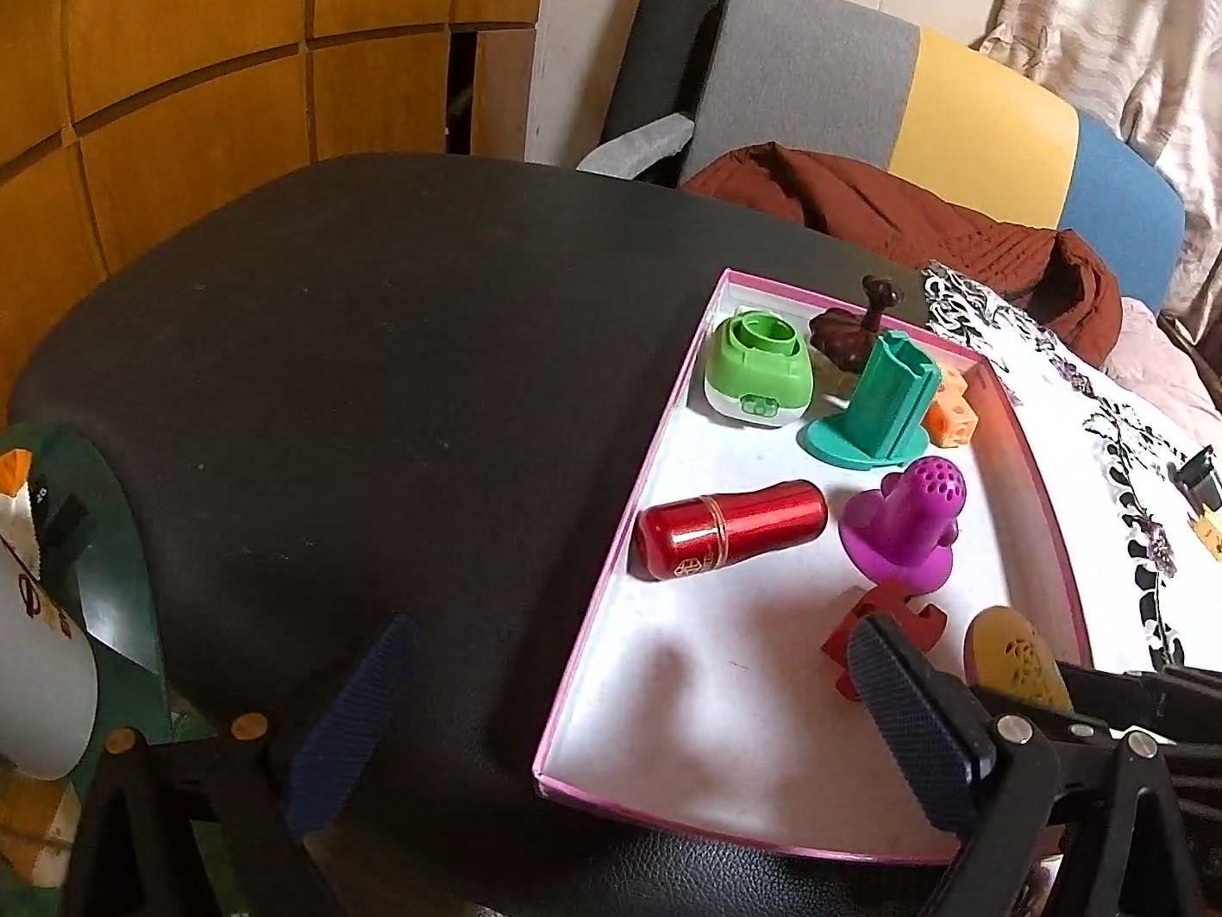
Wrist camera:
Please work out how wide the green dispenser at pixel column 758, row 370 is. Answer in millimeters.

52

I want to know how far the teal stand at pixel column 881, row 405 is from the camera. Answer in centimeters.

22.4

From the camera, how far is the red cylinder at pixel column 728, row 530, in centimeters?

17.5

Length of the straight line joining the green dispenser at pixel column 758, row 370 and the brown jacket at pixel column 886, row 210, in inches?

24.8

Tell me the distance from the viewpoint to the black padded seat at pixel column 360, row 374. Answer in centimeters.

24.5

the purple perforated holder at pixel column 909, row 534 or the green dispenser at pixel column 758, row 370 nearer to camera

purple perforated holder

